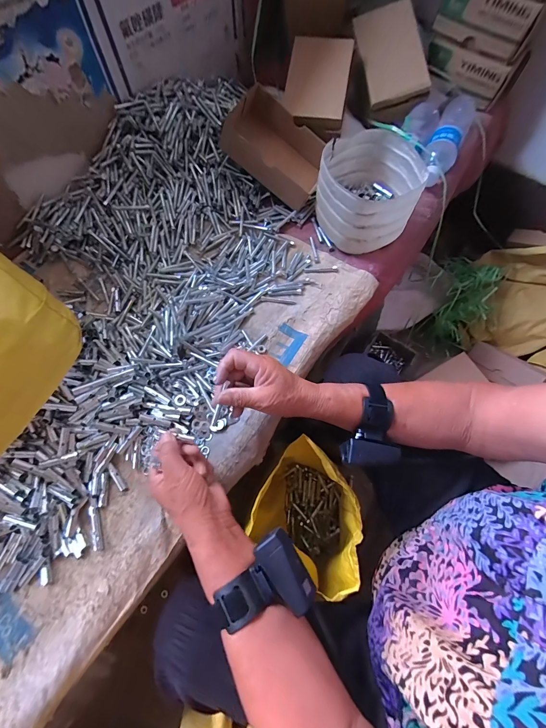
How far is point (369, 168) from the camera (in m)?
0.469
